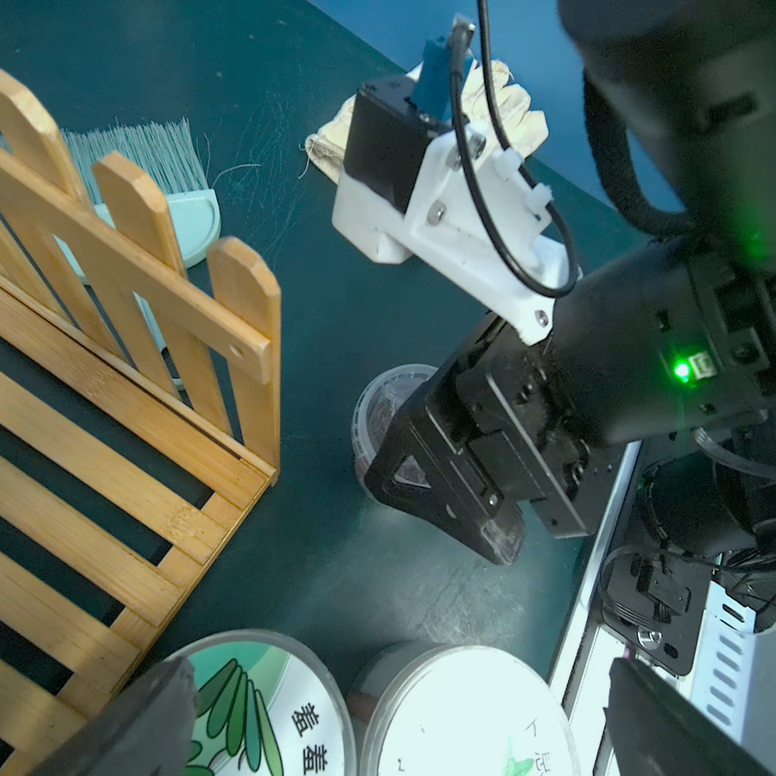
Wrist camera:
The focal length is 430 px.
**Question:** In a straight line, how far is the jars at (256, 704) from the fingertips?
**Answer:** roughly 81 millimetres

